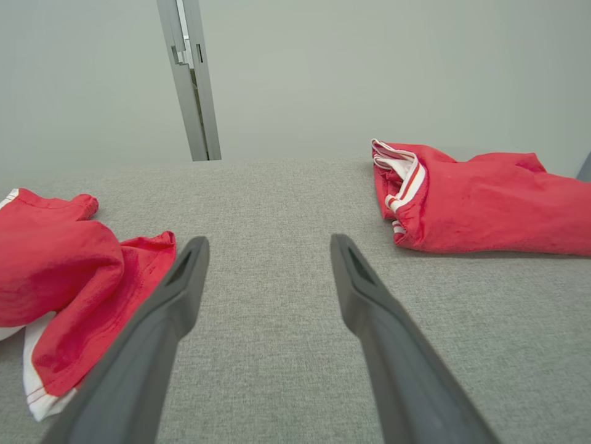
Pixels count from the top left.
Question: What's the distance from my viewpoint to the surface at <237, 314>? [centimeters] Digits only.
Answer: 21.2

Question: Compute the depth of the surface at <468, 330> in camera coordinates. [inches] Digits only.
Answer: 8.3

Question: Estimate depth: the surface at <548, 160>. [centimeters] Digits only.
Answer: 83.0

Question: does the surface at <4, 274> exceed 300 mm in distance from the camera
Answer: no

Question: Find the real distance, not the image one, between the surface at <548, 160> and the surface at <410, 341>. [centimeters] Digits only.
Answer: 99.5

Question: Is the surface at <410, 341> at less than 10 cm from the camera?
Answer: yes

